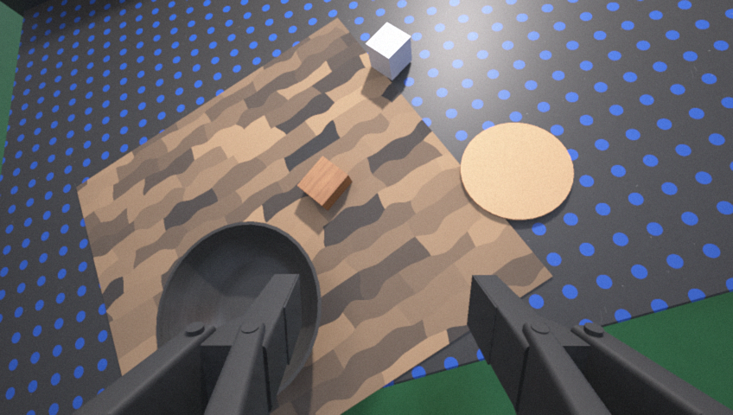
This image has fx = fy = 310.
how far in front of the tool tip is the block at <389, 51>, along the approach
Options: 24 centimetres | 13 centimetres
24 centimetres
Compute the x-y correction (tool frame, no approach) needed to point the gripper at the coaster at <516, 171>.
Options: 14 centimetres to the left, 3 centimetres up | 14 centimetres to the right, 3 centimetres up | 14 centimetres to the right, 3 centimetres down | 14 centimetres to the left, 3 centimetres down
14 centimetres to the right, 3 centimetres up
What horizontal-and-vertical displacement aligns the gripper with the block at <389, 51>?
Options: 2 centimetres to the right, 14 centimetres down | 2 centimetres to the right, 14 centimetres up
2 centimetres to the right, 14 centimetres up
